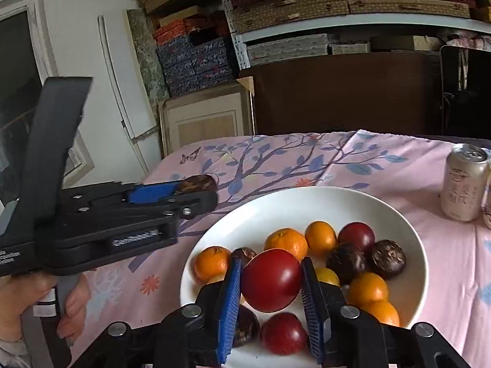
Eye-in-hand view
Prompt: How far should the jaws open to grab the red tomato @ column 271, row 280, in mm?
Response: About 30 millimeters.

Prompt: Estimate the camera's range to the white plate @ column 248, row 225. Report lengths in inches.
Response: Close to 13.0 inches.

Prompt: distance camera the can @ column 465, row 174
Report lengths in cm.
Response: 23.1 centimeters.

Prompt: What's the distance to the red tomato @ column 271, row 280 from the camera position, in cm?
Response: That's 10.8 centimeters.

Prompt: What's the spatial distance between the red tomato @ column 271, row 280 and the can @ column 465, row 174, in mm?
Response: Just about 269 millimeters.

